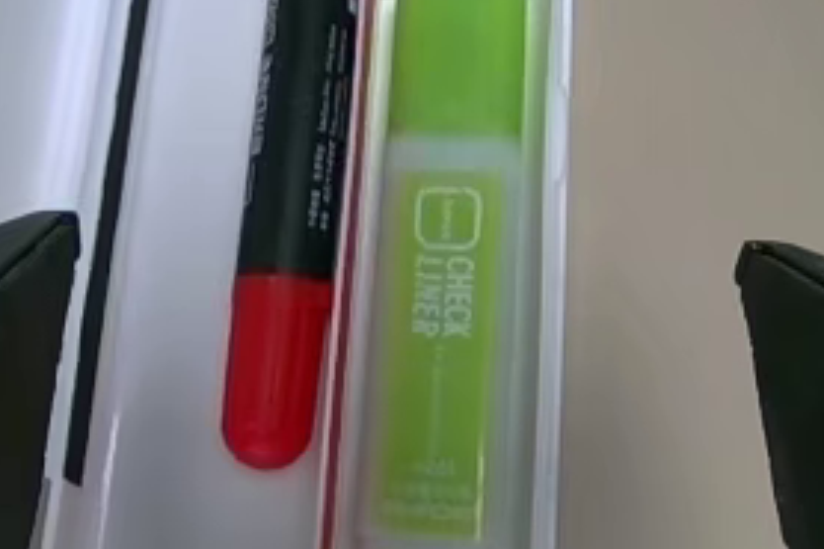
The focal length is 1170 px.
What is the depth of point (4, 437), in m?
0.098
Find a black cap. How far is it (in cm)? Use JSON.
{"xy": [286, 203], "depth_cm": 21.2}
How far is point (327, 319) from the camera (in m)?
0.210
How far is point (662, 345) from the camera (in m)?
0.210
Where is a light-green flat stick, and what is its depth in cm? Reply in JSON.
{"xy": [449, 247], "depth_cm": 20.7}
